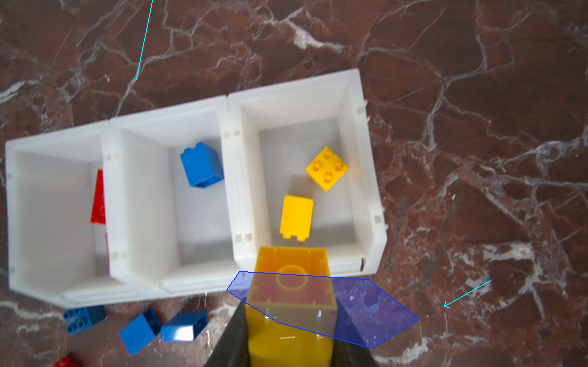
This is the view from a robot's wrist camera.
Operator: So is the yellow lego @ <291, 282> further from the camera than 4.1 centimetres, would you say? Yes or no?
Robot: yes
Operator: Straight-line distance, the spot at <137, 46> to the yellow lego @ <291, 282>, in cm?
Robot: 37.6 centimetres
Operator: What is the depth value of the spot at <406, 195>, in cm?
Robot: 25.6 centimetres
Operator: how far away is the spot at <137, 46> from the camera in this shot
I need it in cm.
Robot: 29.9 centimetres
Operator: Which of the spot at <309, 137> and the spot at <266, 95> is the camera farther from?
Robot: the spot at <309, 137>
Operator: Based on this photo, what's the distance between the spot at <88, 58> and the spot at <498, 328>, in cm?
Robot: 61.4 centimetres
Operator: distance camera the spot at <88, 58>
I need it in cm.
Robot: 30.5 centimetres
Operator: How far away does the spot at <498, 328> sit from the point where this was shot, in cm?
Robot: 23.9 centimetres
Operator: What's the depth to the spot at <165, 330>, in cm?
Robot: 23.6 centimetres
